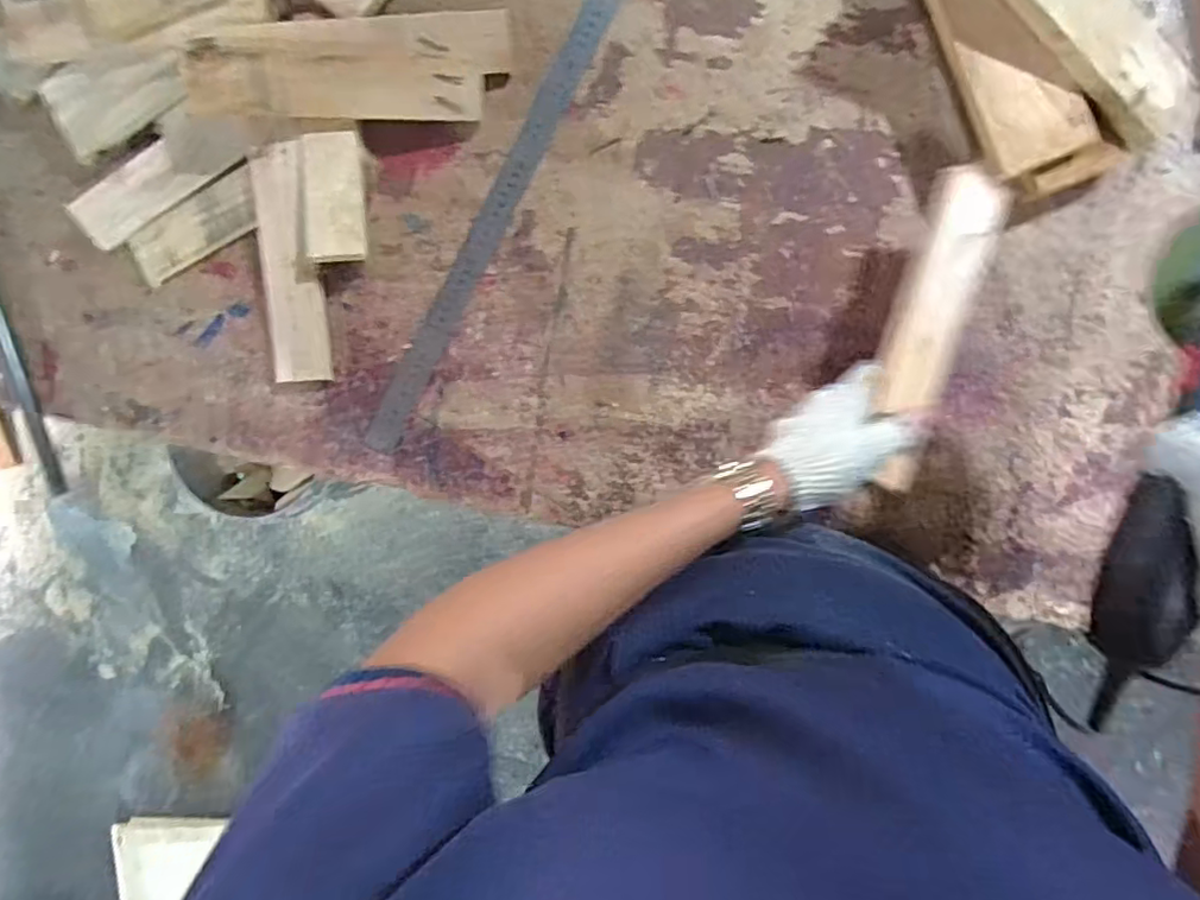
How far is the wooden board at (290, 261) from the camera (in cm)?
62.5
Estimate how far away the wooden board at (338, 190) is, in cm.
61.0
